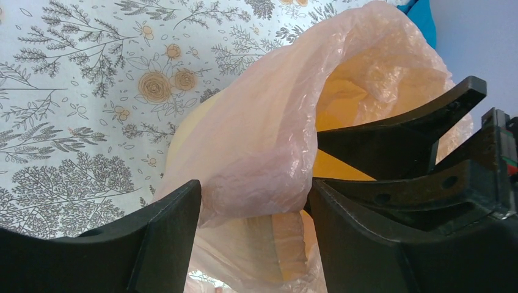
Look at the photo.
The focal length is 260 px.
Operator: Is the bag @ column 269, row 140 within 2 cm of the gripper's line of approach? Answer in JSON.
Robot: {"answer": false}
